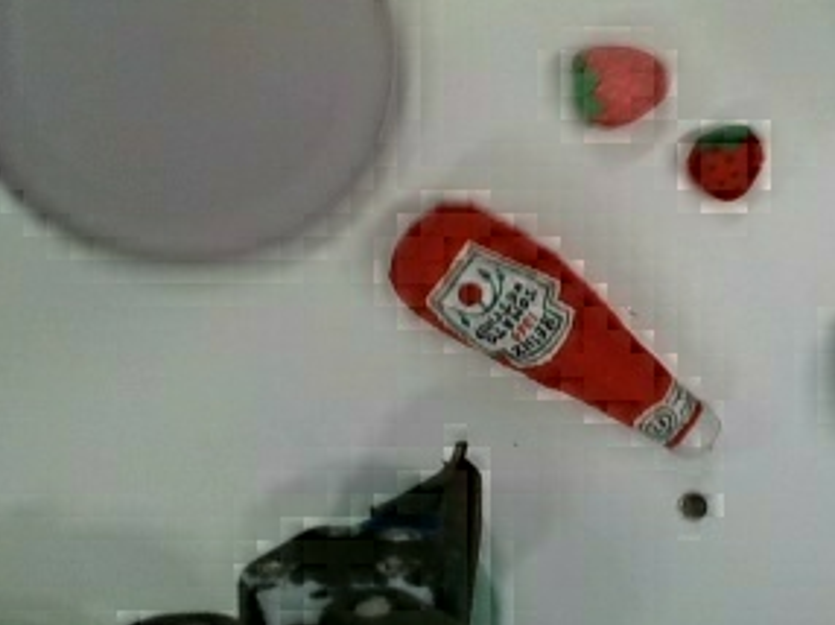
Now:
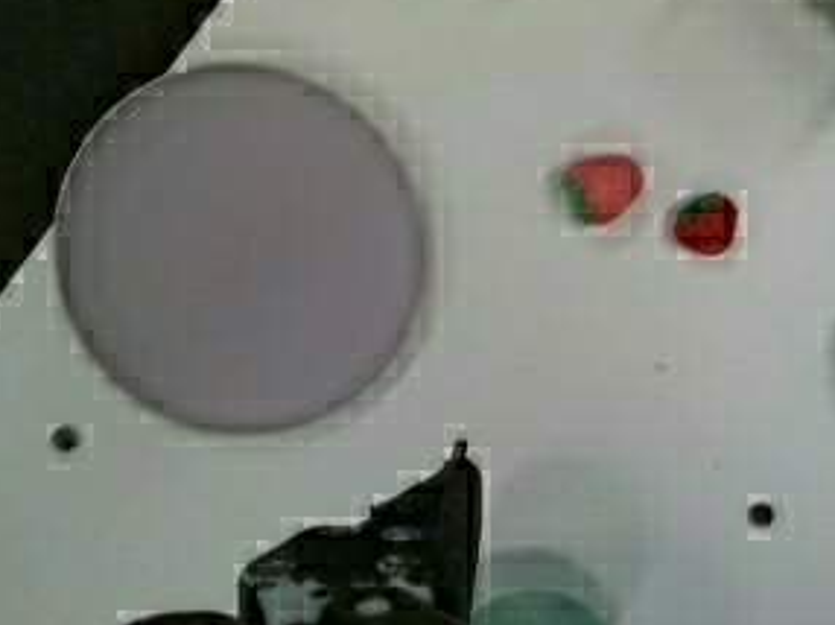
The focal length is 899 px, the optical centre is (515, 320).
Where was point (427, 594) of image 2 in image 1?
on the gripper
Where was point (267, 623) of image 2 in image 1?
on the gripper
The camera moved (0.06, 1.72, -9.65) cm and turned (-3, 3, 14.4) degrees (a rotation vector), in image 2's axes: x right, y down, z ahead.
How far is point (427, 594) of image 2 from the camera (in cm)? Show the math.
Same point in image 1: it moves with the camera, so can't triangulate
Depth by eye ≈ 10.7 cm
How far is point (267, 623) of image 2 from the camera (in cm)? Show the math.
Same point in image 1: it moves with the camera, so can't triangulate
Depth by eye ≈ 10.5 cm
